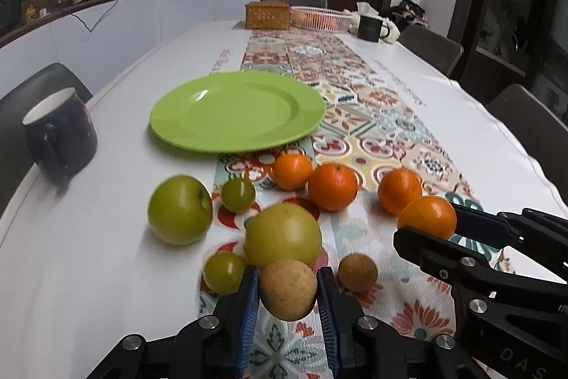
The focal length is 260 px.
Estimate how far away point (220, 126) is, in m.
0.285
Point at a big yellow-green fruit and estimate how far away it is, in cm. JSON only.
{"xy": [285, 230], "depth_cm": 14.8}
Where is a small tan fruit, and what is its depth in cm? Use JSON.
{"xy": [287, 282], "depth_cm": 10.3}
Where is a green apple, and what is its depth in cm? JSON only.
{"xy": [181, 206], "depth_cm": 15.8}
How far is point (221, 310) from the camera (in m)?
0.087
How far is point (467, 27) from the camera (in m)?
1.207
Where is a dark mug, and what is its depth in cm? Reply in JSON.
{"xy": [369, 24], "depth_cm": 73.0}
